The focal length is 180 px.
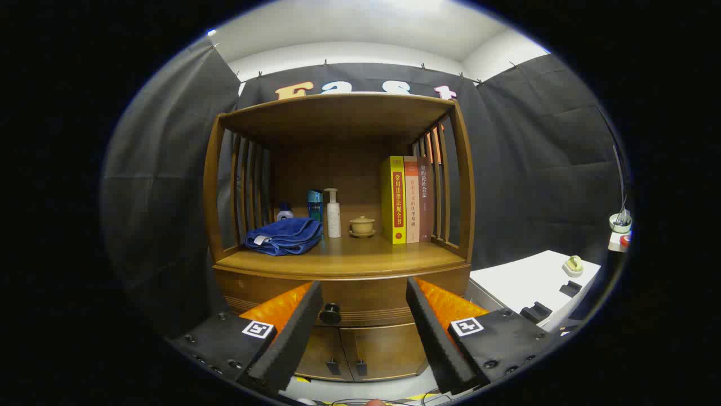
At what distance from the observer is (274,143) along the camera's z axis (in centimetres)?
55.5

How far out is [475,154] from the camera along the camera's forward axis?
100.0 centimetres

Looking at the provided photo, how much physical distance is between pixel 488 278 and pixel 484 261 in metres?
0.675

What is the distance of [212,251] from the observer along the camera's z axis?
297mm

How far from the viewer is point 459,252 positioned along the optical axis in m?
0.345

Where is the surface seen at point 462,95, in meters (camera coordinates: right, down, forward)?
(0.780, -1.070, 1.043)

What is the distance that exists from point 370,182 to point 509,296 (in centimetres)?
63.2

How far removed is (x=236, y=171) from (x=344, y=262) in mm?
400

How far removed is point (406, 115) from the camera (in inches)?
16.52

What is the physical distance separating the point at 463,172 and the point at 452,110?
186mm

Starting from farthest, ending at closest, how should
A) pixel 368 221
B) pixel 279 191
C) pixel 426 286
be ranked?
pixel 279 191, pixel 368 221, pixel 426 286

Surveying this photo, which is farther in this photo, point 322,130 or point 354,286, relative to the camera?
point 322,130

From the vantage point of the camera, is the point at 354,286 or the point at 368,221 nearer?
the point at 354,286

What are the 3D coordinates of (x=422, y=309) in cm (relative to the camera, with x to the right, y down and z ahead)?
(3.4, 6.8, 9.2)

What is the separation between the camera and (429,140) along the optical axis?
54.4cm

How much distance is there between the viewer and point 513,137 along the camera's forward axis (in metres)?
1.017

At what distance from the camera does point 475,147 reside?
100.4cm

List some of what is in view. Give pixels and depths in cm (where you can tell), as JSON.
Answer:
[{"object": "dark round knob", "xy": [331, 313], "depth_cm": 26.5}, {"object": "small bottle", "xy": [285, 213], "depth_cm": 61.5}, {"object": "wooden cabinet", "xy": [343, 264], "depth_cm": 35.0}, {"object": "small lidded cup", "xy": [362, 225], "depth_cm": 58.1}, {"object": "folded blue towel", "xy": [284, 235], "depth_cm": 41.6}, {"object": "white table", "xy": [535, 282]}]
